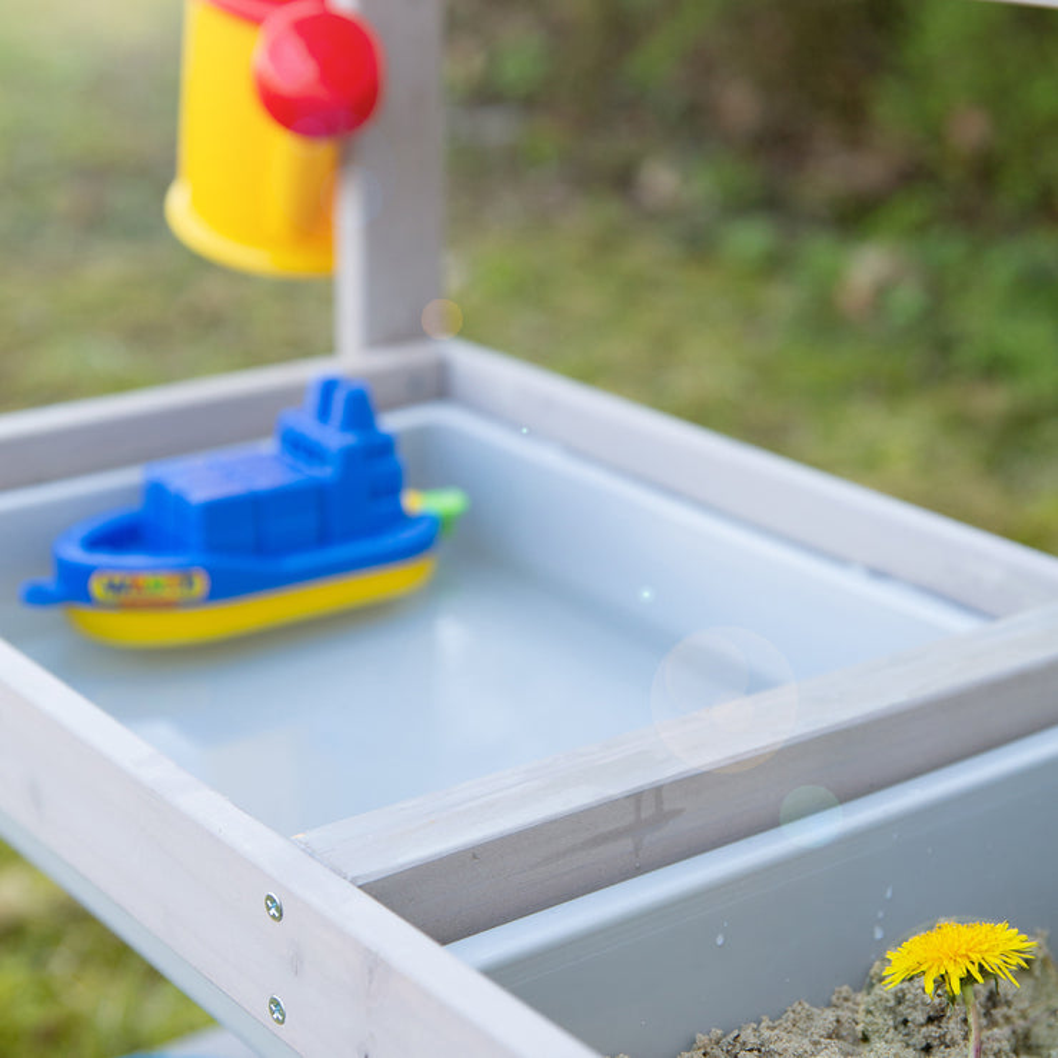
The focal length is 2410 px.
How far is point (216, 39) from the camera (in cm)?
105.6
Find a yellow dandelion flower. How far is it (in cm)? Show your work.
Location: (960, 954)
Edge pixels: (885, 968), (1035, 944)
Span in pixels = √((1035 − 885)² + (968 − 944)²) = 152 px
True span ≈ 4.5 cm
Depth = focal length × true span / span in pixels = 2410 × 4.5 / 152 = 71.3 cm
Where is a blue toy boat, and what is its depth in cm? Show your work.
Location: (255, 532)
Edge pixels: (27, 601), (461, 493)
Span in pixels = √((461 − 27)² + (601 − 493)²) = 447 px
True span ≈ 18.2 cm
Depth = focal length × true span / span in pixels = 2410 × 18.2 / 447 = 98.1 cm
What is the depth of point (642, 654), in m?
0.971
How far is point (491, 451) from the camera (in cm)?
107.1
